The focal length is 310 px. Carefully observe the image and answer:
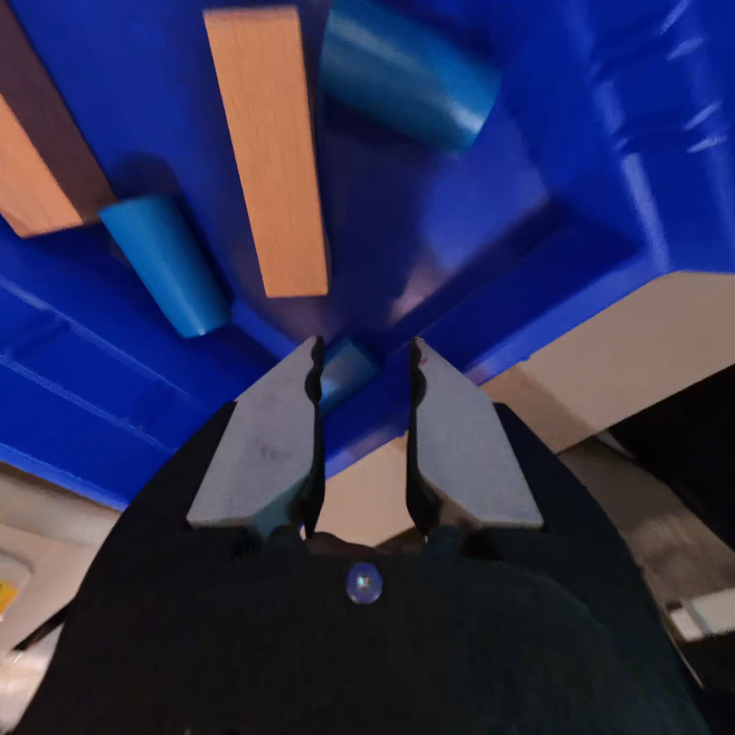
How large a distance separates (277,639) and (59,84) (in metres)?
0.21

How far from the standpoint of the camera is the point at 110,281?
0.15 meters

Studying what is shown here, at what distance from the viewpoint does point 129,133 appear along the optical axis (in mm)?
134

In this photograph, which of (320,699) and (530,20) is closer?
(320,699)

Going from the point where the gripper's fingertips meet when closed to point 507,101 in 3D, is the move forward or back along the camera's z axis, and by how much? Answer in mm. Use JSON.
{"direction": "back", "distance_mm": 24}

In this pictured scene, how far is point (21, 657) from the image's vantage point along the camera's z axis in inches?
19.74

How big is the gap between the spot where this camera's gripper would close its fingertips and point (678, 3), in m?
0.13

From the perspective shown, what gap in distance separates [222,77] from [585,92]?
0.12 m

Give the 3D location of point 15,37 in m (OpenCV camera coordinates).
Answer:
(-0.128, -0.120, 0.112)

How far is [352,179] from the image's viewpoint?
0.15m

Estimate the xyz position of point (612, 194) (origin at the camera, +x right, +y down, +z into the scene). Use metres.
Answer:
(0.092, -0.065, 0.116)

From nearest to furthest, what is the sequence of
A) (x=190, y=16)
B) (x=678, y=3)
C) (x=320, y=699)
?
(x=320, y=699) → (x=678, y=3) → (x=190, y=16)

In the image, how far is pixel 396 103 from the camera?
0.361 feet

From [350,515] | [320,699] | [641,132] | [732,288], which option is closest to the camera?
[320,699]

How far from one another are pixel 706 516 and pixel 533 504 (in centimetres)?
49.8

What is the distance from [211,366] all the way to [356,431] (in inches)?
3.47

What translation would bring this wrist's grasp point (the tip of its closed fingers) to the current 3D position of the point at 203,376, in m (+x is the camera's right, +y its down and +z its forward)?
(-0.086, 0.019, 0.010)

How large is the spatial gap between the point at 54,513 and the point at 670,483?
673mm

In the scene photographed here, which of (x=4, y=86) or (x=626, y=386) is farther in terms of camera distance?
(x=626, y=386)

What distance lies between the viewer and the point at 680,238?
0.11m

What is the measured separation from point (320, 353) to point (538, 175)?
0.13 meters

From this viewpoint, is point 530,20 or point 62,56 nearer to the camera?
point 530,20

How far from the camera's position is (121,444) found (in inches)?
4.72

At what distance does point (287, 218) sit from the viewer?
0.412 feet

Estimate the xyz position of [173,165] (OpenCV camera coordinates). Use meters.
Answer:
(-0.088, -0.092, 0.141)

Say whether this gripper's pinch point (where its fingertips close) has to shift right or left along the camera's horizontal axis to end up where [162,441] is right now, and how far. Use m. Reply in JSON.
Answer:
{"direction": "left", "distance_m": 0.087}

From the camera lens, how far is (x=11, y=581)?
0.32 meters
